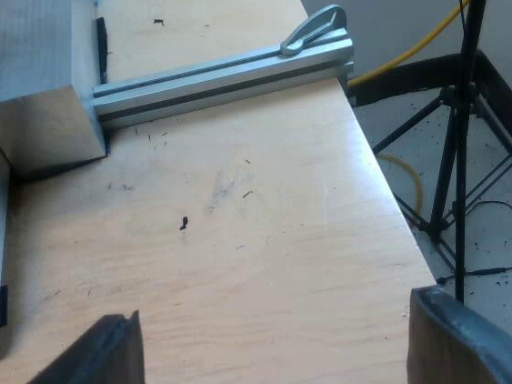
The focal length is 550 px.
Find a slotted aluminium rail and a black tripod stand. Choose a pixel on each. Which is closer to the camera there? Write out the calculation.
Slotted aluminium rail: at (222, 80), depth ≈ 50.2 cm
Black tripod stand: at (454, 144), depth ≈ 102.2 cm
Comparison: 50.2 < 102.2
Answer: slotted aluminium rail
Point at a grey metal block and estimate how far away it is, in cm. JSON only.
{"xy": [31, 71], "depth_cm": 45.0}
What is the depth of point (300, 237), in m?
0.414
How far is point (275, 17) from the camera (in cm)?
60.0
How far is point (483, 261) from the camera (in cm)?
126.1
